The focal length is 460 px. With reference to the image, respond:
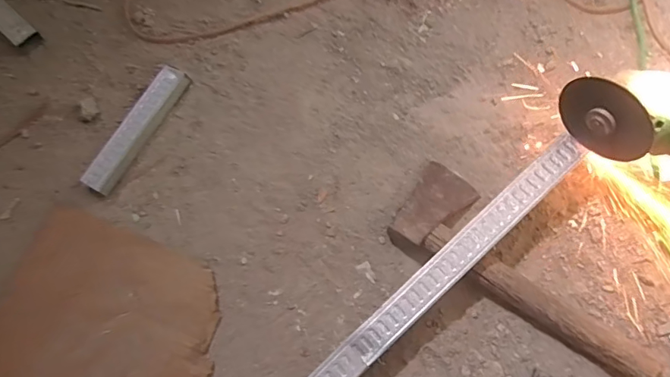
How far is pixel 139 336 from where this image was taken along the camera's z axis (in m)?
0.506

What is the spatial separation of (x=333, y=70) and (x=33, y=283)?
0.451 meters

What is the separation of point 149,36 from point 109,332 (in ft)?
1.295

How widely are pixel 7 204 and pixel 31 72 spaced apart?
0.187 meters

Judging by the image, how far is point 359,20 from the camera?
0.633 m

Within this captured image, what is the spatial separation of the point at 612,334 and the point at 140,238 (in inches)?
20.99

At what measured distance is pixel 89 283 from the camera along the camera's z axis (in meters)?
0.521

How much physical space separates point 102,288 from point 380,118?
396 mm

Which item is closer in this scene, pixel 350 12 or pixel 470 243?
pixel 470 243

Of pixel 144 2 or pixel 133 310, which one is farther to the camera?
pixel 144 2

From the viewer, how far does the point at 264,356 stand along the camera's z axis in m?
0.503

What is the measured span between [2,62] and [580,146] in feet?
2.440

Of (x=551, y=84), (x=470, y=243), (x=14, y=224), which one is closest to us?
(x=470, y=243)

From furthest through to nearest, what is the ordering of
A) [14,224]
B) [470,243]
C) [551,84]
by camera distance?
1. [551,84]
2. [14,224]
3. [470,243]

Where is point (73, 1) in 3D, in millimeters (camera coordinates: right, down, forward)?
(-377, -269, 648)

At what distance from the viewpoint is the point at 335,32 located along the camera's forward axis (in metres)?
0.628

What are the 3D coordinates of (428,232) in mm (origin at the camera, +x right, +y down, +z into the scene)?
(105, 50, 517)

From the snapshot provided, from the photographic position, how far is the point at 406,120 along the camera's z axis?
0.593 m

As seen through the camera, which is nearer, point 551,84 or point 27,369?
point 27,369

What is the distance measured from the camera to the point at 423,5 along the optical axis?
2.093 feet

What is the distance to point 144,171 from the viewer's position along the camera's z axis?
56.8 cm

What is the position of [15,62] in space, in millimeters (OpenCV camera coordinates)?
(-438, -173, 613)

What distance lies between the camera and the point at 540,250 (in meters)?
0.532
